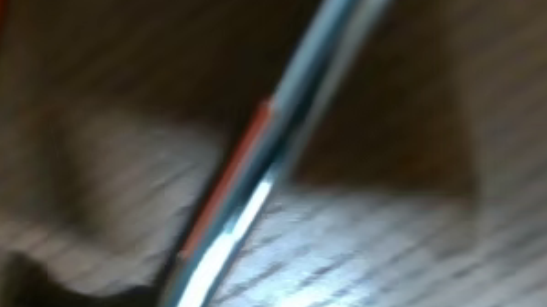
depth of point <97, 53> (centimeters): 10.8
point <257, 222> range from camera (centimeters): 11.1
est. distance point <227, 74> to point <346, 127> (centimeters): 2.4
